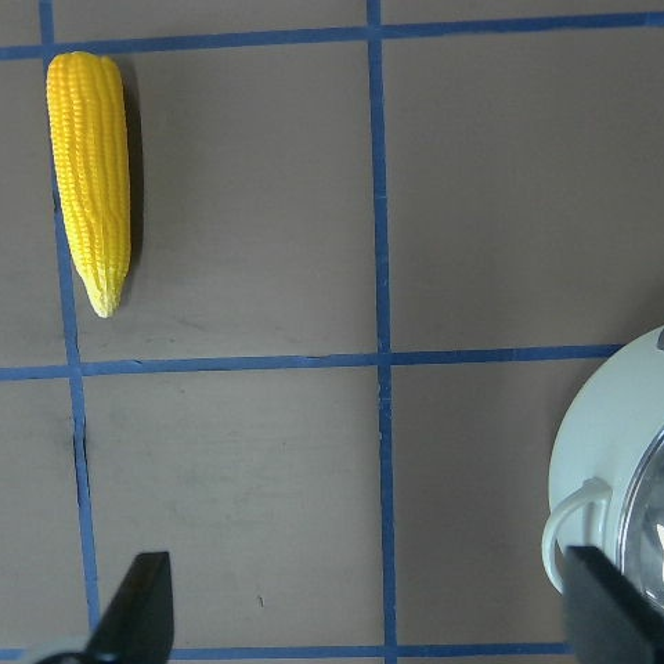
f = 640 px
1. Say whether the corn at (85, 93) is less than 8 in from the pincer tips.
No
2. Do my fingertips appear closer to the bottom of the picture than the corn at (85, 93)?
Yes
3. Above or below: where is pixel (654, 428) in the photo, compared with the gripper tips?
Above
